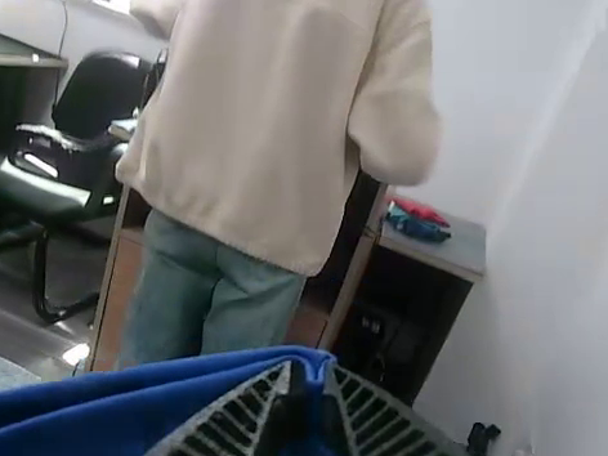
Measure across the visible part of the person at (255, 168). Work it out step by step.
Real size ≈ 60.4 cm
Edges: (119, 168), (432, 168)
Apparent size = 432 − 119 = 313 px
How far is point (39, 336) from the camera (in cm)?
178.3
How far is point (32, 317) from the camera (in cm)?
185.4
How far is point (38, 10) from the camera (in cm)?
223.5
